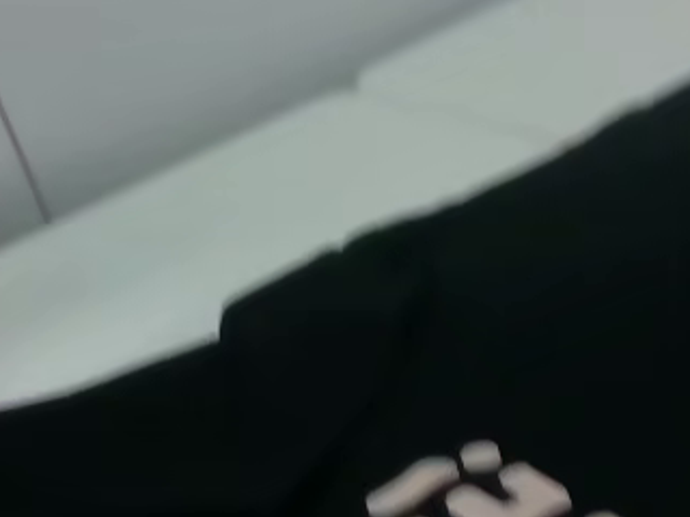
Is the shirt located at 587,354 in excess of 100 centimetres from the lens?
nope
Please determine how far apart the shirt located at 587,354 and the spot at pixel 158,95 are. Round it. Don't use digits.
forty-five centimetres
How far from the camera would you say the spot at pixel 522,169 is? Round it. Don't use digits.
sixty-eight centimetres
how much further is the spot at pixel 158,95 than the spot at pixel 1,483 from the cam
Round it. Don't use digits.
thirty-four centimetres
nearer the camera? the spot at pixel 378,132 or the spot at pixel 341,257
the spot at pixel 341,257
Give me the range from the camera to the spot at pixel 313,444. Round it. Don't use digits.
fifty centimetres
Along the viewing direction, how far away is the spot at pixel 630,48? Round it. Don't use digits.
seventy-eight centimetres
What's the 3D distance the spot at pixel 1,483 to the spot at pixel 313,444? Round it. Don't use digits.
fourteen centimetres
